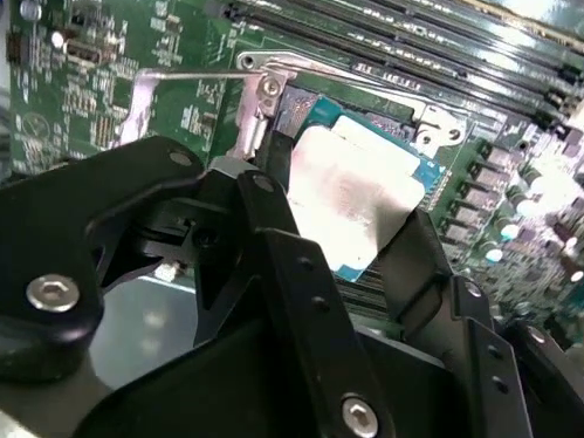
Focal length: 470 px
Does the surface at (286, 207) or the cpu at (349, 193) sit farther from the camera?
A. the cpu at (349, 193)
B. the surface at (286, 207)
A
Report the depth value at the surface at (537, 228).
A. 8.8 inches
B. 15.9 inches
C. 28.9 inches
A
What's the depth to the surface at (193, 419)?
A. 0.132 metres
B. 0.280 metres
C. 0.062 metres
C
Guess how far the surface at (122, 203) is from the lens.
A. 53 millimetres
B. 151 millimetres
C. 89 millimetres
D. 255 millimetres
C
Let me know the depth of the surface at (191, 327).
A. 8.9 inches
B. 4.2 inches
A
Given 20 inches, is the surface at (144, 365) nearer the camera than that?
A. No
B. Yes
B
